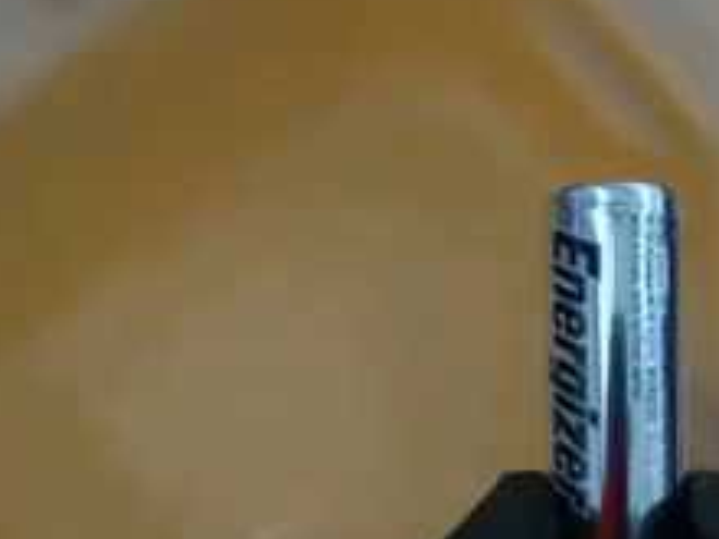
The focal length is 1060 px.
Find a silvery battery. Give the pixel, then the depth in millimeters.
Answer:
[616,432], 92 millimeters

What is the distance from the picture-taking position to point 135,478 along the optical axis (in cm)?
22.1

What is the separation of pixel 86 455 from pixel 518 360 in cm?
9.0

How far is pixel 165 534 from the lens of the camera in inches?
8.55

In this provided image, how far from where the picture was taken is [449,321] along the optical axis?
217 millimetres

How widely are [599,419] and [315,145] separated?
14.5 centimetres

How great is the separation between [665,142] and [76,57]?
9.8 centimetres

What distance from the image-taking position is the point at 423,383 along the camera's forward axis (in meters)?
0.214

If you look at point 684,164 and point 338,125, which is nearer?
point 684,164

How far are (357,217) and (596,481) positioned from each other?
5.44 inches

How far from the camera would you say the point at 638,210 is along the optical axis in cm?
9.5

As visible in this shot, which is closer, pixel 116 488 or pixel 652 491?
pixel 652 491

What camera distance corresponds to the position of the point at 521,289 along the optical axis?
0.705ft

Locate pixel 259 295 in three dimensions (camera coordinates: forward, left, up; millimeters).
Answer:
(225, 20, -6)

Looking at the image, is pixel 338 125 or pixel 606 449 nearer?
pixel 606 449

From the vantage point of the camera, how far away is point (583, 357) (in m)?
0.095

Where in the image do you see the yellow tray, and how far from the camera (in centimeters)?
[40, 360], 23.0 centimeters

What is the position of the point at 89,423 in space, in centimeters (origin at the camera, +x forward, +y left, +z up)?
(22.6, 5.4, -3.2)

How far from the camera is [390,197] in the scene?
0.739 feet
